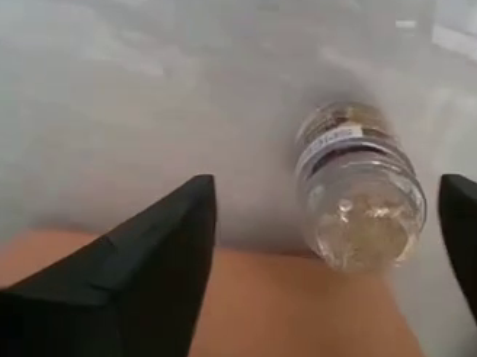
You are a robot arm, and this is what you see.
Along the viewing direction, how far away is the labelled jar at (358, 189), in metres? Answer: 0.137 metres
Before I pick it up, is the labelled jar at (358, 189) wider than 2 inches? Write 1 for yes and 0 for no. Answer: 0
